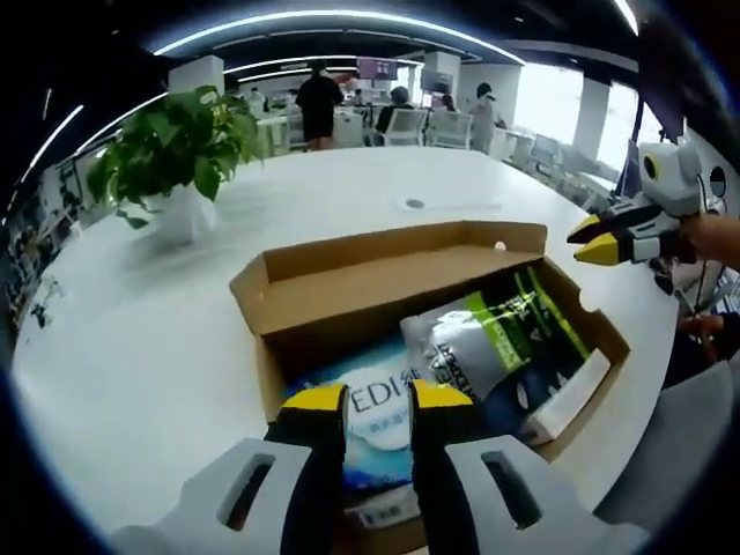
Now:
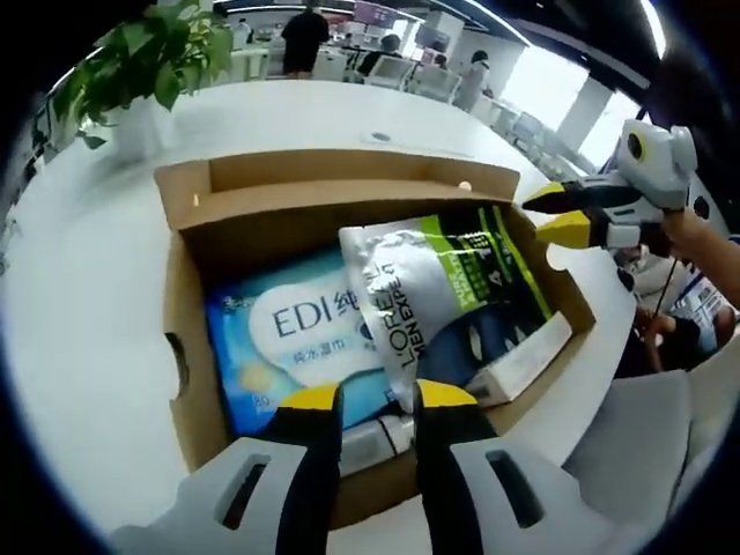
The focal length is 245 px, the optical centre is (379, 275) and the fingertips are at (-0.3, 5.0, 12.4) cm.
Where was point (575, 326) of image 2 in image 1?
[612, 358]
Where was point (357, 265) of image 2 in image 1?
[418, 349]
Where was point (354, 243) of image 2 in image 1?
[413, 331]
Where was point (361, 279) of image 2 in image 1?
[422, 360]
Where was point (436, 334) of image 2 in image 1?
[488, 395]
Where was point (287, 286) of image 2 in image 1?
[359, 370]
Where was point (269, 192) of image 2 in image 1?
[326, 280]
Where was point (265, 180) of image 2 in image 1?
[319, 268]
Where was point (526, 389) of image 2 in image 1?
[569, 425]
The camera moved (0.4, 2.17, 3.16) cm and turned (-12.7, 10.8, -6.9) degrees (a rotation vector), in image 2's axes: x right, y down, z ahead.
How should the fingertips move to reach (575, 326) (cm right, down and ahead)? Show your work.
In image 1: (612, 358)
Lens distortion: too large to triangulate
Estimated depth ≈ 17.2 cm
Right of the camera ≈ 18.5 cm
Down from the camera ≈ 4.8 cm
Offset = (right, down, depth) − fingertips = (18.5, 4.8, 17.2) − (-0.3, 5.0, 12.4) = (18.8, -0.2, 4.8) cm
If I closed now, would that point be between the fingertips? no
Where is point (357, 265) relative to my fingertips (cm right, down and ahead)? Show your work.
In image 1: (418, 349)
Lens distortion: too large to triangulate
Estimated depth ≈ 15.0 cm
Right of the camera = (x − centre x) × depth ÷ focal length = (357 − 379) × 15.0 ÷ 245 = -1.3 cm
Down from the camera = (y − centre y) × depth ÷ focal length = (265 − 275) × 15.0 ÷ 245 = -0.6 cm
Offset = (right, down, depth) − fingertips = (-1.3, -0.6, 15.0) − (-0.3, 5.0, 12.4) = (-1.0, -5.6, 2.6) cm
If I closed now, would that point be between the fingertips? no
